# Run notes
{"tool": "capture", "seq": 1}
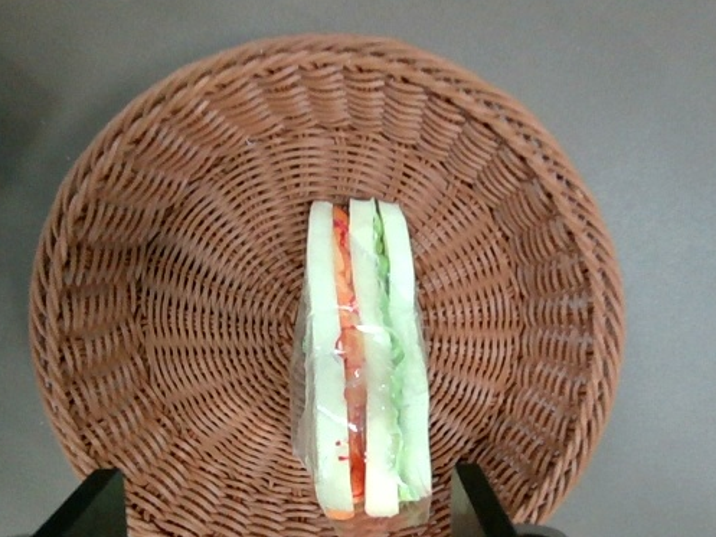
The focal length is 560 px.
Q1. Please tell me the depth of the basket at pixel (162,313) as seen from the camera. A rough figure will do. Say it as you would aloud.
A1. thirty-one centimetres

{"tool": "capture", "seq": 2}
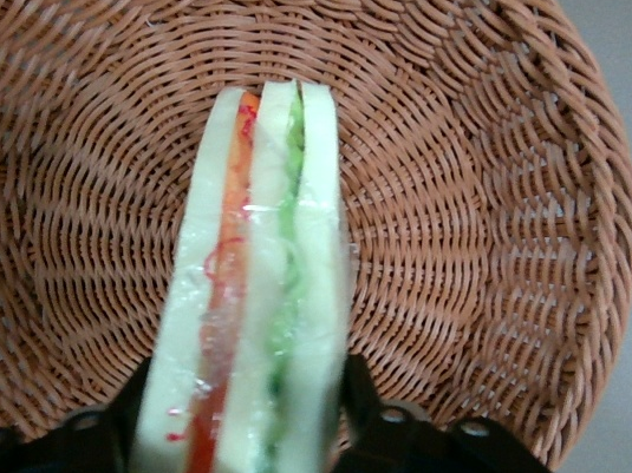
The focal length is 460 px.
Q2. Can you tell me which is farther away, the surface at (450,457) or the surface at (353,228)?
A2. the surface at (353,228)

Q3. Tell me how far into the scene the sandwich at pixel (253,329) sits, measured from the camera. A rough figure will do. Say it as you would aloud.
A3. thirteen centimetres

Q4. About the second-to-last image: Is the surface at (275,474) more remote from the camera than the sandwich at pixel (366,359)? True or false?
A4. true

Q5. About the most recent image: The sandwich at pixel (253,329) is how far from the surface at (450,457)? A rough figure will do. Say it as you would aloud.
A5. six centimetres

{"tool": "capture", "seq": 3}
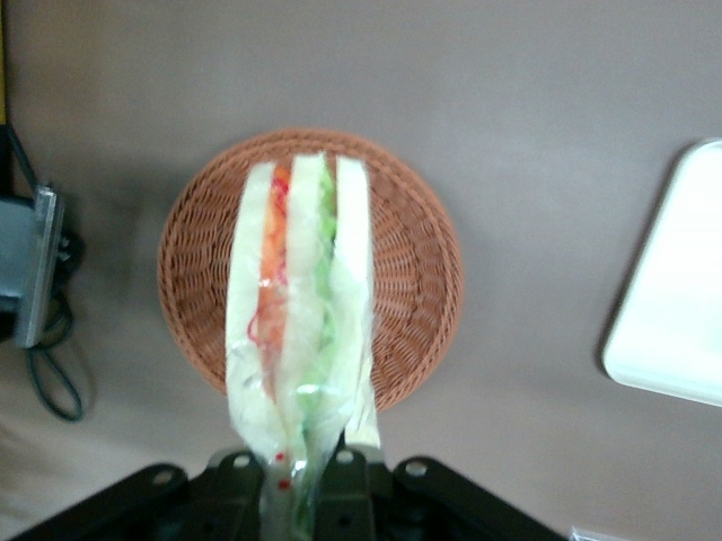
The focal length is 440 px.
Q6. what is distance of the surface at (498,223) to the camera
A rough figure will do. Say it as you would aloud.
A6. forty-five centimetres

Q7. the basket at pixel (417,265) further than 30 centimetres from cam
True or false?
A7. true

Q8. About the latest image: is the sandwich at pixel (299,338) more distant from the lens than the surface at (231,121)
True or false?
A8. false

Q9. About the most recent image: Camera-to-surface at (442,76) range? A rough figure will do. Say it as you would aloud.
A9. forty-two centimetres

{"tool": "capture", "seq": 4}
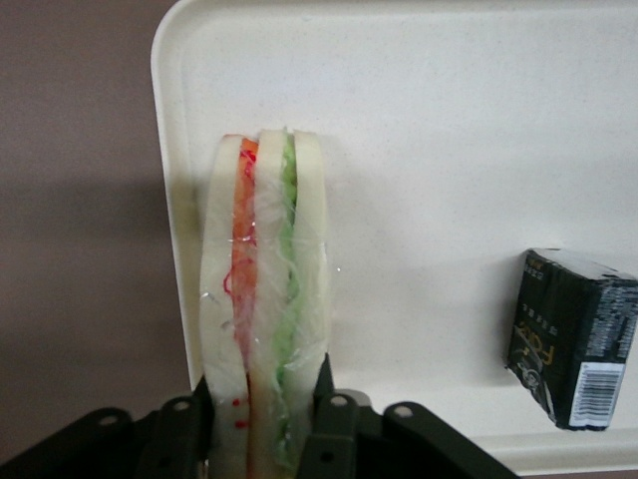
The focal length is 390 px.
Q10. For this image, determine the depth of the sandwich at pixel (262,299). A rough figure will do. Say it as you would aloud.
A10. thirteen centimetres

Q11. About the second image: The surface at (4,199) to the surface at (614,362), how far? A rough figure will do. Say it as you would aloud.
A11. twenty-six centimetres

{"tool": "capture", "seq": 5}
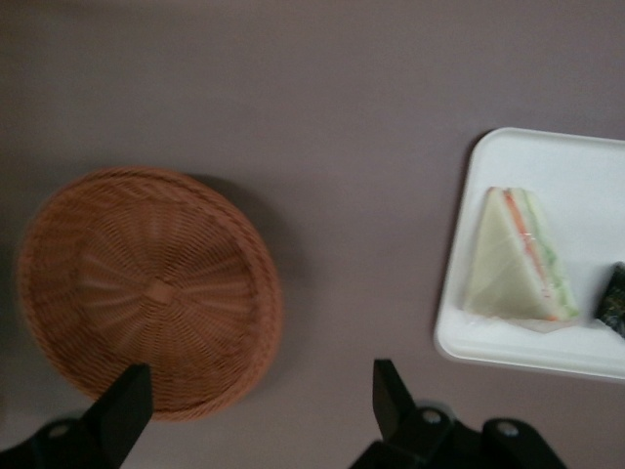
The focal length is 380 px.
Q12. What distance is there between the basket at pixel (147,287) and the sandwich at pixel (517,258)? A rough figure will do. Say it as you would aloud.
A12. forty-two centimetres

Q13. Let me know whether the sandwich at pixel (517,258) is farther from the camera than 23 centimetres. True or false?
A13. true

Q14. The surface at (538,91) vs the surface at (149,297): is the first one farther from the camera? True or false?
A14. false

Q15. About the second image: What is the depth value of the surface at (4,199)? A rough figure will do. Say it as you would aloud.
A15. twenty centimetres

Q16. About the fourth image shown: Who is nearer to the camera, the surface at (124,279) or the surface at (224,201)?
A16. the surface at (224,201)

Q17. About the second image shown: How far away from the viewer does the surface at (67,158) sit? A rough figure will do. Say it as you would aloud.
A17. twenty centimetres

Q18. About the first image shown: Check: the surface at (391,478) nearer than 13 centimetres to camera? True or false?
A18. false

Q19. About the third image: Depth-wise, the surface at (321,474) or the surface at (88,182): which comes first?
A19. the surface at (321,474)

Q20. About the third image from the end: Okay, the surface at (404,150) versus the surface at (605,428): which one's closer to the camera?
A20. the surface at (404,150)

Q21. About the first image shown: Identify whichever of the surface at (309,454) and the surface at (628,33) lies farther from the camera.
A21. the surface at (628,33)

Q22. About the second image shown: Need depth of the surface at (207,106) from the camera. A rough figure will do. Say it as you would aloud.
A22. twenty centimetres

